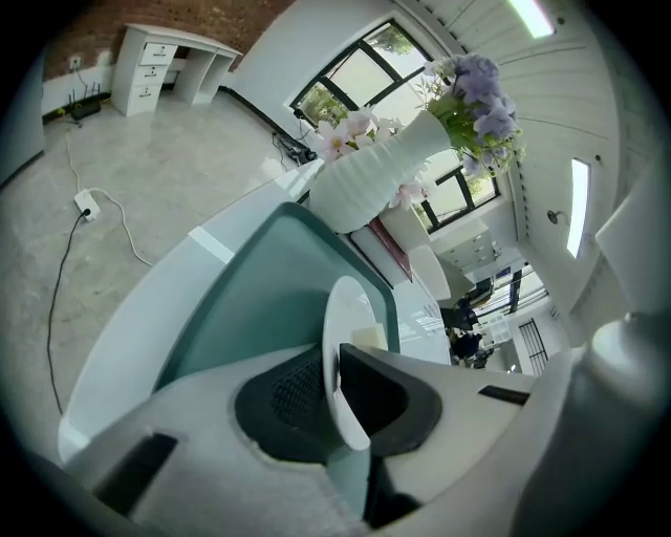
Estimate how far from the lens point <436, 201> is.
Point <436, 201> sits about 273.8 cm away.

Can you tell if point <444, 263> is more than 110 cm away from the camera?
yes

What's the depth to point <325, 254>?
Roughly 21.0 cm.

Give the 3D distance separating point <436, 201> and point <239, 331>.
The distance is about 363.6 cm.

